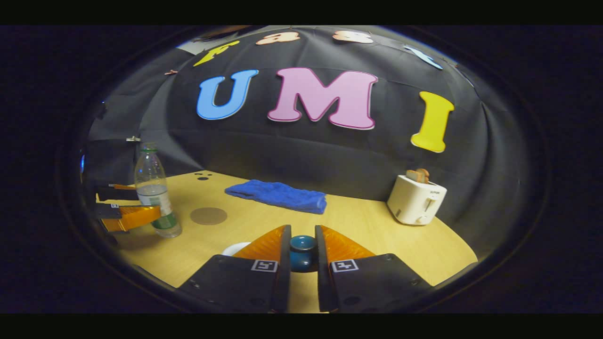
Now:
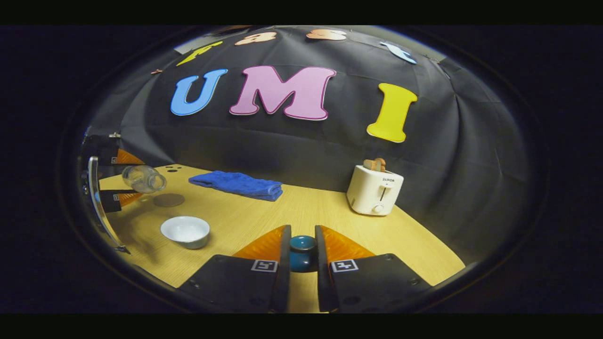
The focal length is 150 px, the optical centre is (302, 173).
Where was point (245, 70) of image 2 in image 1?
[279, 72]
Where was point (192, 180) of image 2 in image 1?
[230, 191]
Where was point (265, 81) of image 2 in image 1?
[305, 85]
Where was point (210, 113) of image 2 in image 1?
[243, 118]
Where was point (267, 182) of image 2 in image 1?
[311, 193]
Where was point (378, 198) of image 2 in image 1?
[423, 209]
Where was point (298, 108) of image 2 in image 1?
[344, 116]
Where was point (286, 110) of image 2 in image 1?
[332, 118]
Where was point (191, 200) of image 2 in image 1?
[235, 216]
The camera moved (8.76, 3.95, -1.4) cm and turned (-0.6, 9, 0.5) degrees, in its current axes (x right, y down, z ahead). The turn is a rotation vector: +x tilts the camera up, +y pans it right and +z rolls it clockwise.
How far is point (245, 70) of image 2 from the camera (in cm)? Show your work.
Match in image 1: (279, 72)
Lens distortion: too large to triangulate
Estimated depth ≈ 51.4 cm
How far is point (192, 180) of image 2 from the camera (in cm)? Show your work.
Match in image 1: (230, 191)
Lens distortion: too large to triangulate
Estimated depth ≈ 48.0 cm
